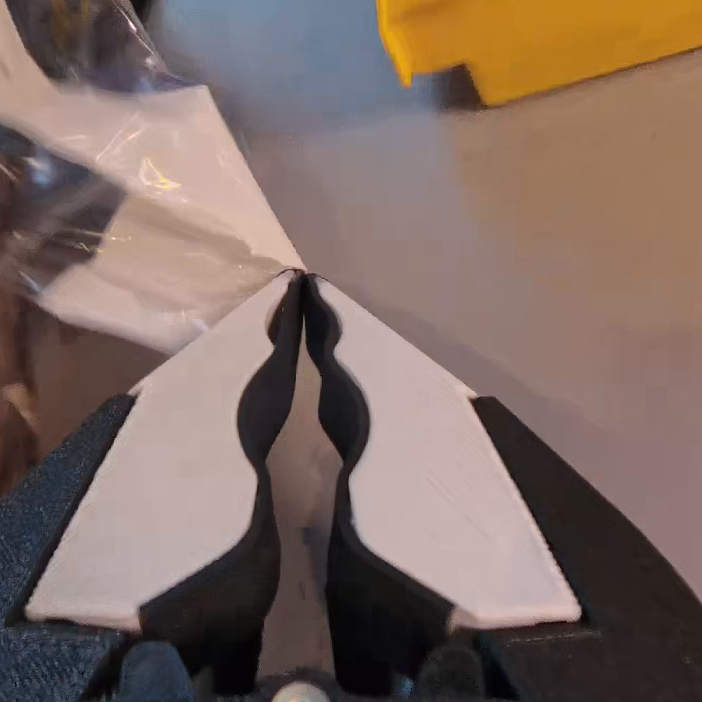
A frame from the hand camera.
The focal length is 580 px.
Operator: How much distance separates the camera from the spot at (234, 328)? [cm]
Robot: 11.0 cm
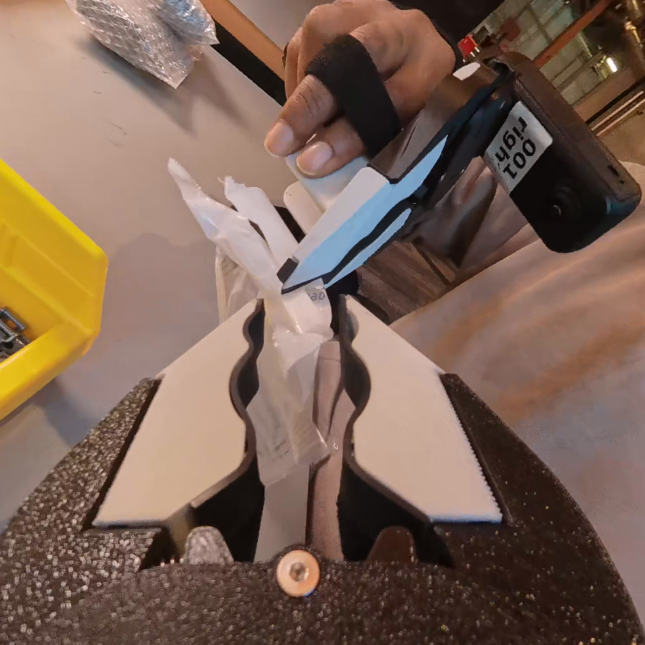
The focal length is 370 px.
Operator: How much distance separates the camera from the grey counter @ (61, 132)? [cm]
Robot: 31.7 cm
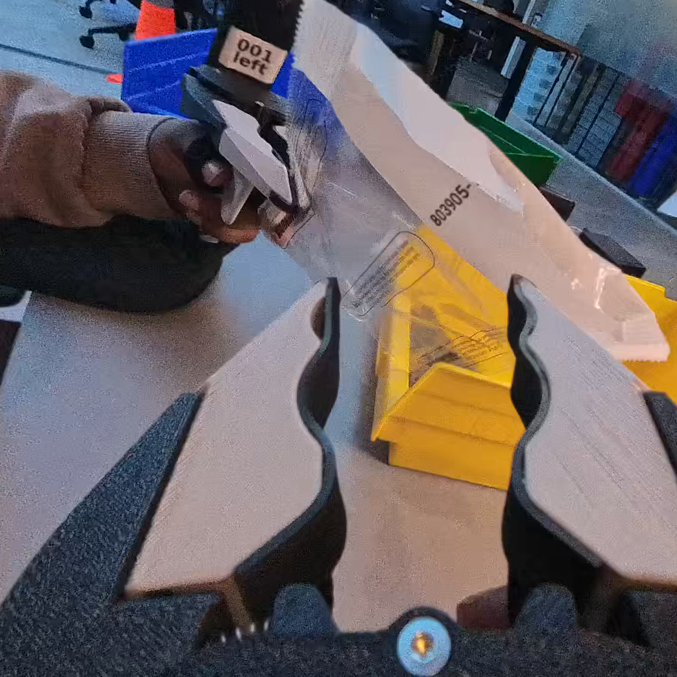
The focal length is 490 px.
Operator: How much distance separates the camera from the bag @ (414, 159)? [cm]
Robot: 14.7 cm
